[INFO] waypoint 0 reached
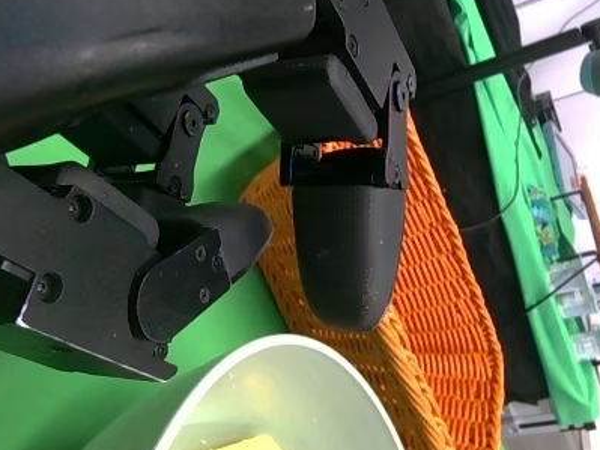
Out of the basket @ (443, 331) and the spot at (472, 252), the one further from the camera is the spot at (472, 252).
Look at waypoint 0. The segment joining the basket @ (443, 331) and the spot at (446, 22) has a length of 46 centimetres.
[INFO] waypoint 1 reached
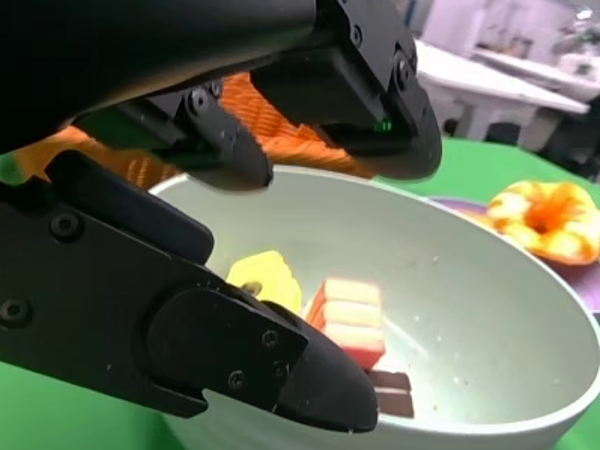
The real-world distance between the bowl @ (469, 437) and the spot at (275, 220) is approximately 19 centimetres.
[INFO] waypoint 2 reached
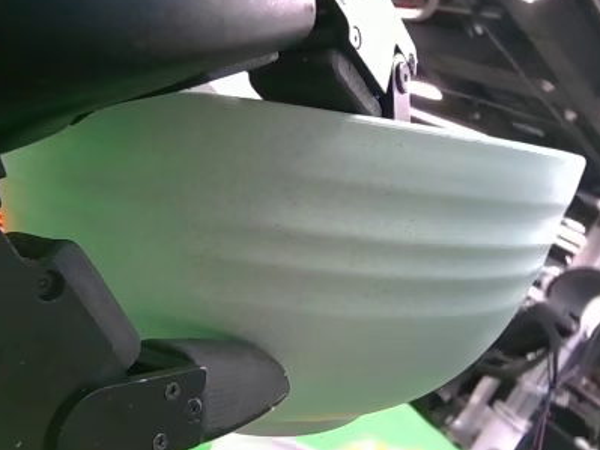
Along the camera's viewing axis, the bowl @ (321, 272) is 9 centimetres out.
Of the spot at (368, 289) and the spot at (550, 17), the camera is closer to the spot at (368, 289).
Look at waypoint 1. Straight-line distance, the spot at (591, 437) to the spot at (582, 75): 279 centimetres.
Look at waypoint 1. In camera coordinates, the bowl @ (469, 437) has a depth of 16 centimetres.
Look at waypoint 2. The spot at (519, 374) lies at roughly 206 centimetres from the camera.
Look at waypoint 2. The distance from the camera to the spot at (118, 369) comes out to 8 centimetres.
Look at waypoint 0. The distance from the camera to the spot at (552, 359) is 97 centimetres.
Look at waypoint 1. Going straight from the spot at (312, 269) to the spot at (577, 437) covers 18 centimetres.
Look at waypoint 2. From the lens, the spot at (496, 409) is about 279 centimetres away.
